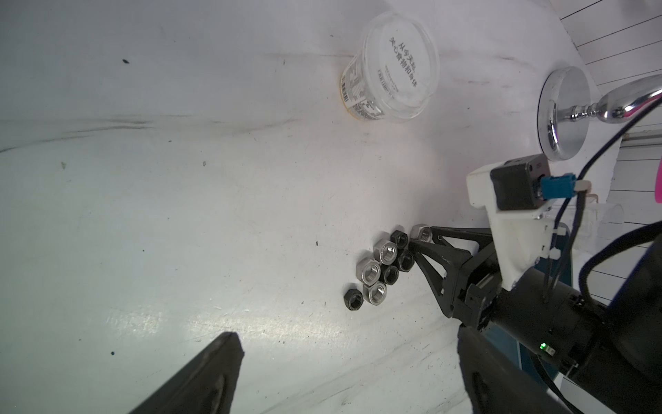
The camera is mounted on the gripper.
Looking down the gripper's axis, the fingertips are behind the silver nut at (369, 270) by 13.3 centimetres.
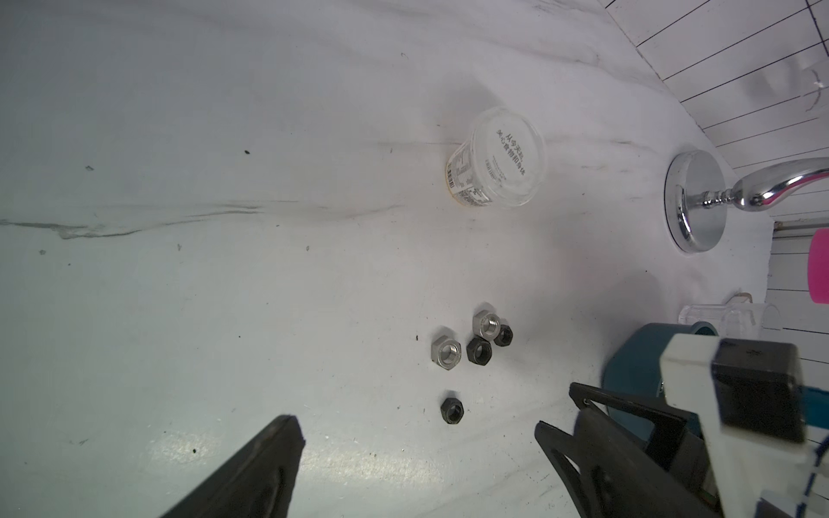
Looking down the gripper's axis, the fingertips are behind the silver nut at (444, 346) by 13.6 centimetres.
